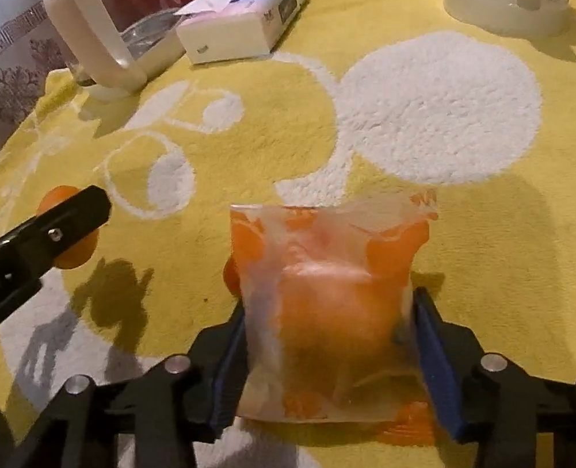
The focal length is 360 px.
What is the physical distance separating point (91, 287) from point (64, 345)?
41 millimetres

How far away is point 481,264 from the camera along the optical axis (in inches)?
5.13

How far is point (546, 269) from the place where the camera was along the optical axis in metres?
0.118

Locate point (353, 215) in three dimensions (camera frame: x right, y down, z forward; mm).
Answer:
(20, -6, 110)

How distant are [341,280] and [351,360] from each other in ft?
0.085

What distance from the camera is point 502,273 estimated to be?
0.125 metres

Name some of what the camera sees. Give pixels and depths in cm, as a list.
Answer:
- bagged orange [331,291]: 10.5 cm

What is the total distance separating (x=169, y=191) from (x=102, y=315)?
88 millimetres

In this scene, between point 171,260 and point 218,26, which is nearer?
point 171,260

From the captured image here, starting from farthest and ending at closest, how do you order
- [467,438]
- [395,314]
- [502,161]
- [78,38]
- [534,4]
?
1. [78,38]
2. [534,4]
3. [502,161]
4. [395,314]
5. [467,438]

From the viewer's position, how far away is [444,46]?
0.218 metres

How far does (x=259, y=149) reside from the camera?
0.207m

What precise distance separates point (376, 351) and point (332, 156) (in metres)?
0.116

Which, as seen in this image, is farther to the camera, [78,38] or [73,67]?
[73,67]

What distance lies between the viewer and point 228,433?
0.126 metres

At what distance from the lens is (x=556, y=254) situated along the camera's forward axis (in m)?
0.119

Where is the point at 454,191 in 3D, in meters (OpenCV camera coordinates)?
(0.078, -0.020, 0.153)

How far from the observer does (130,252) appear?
19.9 cm
